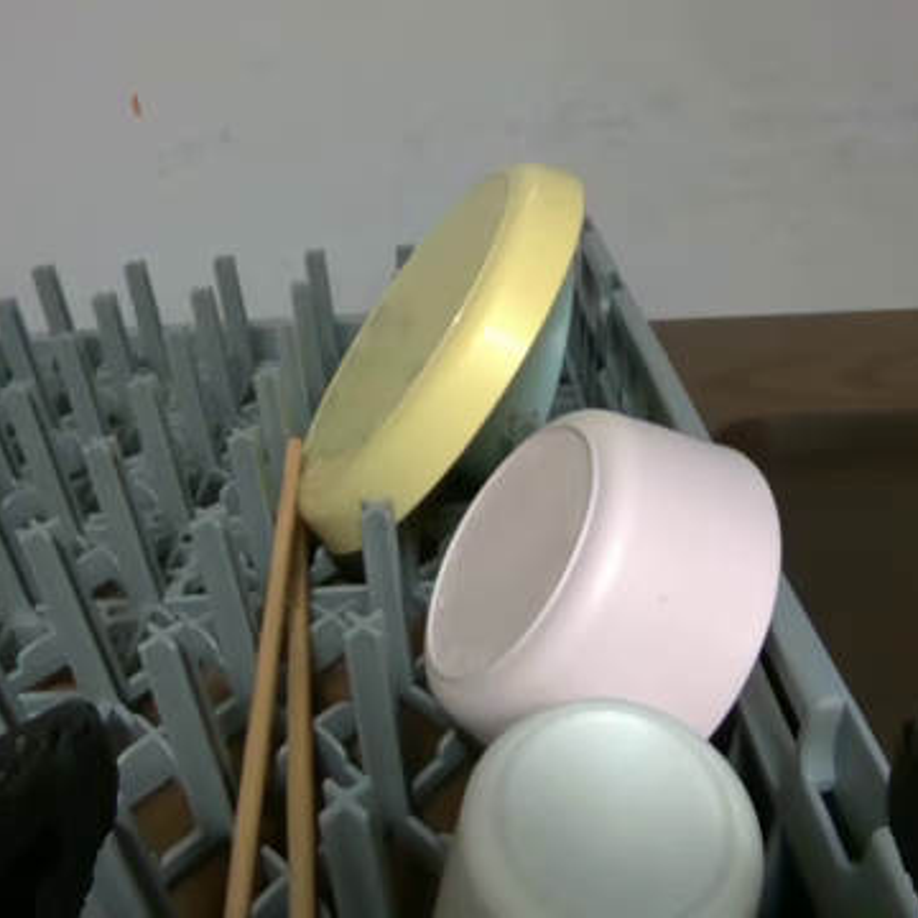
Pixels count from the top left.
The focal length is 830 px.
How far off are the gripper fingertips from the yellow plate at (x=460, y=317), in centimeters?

19.3 cm

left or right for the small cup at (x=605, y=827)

Right

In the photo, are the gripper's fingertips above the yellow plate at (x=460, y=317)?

No

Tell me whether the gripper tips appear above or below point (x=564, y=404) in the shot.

Below

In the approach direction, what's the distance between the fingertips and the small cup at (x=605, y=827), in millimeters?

38 mm

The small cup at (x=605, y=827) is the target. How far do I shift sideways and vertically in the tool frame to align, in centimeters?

Right 2.2 cm, down 5.7 cm

